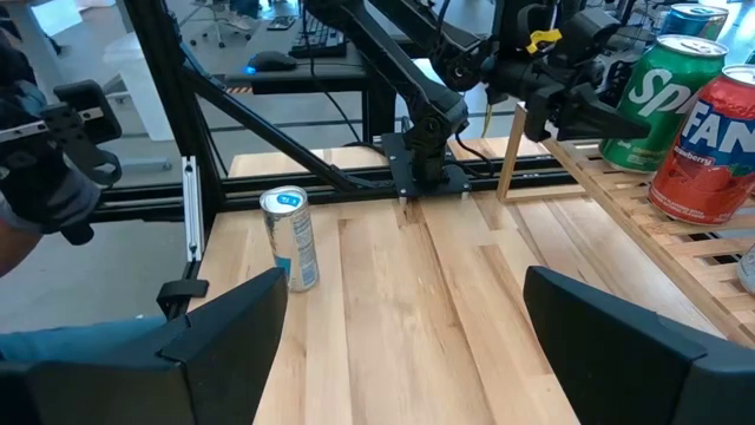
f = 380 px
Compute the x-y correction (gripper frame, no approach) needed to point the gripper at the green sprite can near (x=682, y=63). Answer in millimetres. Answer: 257 mm to the right; 63 mm up.
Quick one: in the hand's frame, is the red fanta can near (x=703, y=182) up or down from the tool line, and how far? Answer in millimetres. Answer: 29 mm down.
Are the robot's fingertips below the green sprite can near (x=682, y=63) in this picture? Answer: Yes.
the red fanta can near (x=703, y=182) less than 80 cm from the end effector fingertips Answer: Yes.
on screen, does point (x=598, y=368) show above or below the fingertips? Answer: Below.
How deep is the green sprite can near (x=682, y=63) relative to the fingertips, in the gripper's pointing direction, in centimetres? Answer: 25.9 cm.
